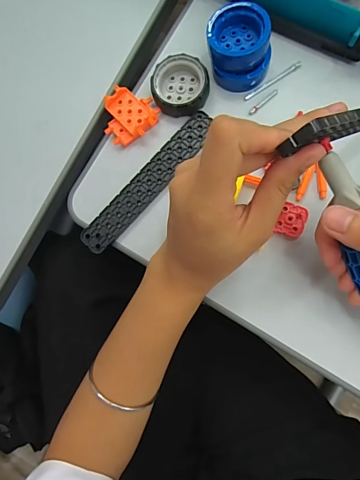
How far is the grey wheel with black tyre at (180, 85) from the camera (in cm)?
30.1
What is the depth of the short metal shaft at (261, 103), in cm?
29.9
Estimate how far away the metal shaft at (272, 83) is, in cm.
29.9
